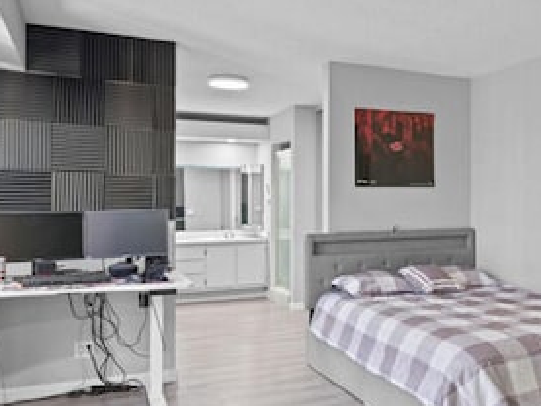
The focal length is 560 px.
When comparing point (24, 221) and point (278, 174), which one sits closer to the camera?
point (24, 221)

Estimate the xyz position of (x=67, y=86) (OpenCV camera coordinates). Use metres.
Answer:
(-1.38, -0.82, 4.24)

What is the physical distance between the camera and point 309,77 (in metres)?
5.36

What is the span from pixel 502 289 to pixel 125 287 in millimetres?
2896

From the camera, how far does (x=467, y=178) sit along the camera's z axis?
17.0 feet

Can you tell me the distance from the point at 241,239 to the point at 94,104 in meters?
3.86

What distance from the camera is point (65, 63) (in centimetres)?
422

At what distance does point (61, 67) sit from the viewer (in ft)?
13.8

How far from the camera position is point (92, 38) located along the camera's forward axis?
14.0ft

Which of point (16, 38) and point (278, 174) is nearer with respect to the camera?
point (16, 38)

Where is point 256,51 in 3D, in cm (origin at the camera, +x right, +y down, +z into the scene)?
(-8, -121, 456)

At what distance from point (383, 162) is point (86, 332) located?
2.68m

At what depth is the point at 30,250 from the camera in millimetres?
3970

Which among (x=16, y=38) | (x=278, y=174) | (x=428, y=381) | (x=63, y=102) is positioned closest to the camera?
(x=428, y=381)

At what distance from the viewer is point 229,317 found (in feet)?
21.9

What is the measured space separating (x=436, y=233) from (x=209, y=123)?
3890mm

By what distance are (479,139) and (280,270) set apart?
355 cm

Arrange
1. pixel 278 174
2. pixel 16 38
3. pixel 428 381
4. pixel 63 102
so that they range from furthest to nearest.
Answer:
pixel 278 174 → pixel 63 102 → pixel 16 38 → pixel 428 381

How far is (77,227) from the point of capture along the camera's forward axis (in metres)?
4.05

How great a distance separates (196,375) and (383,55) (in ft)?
9.67

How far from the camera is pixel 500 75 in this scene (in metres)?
4.82

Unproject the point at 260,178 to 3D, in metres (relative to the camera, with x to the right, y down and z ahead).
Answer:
(-0.09, -0.35, 8.23)
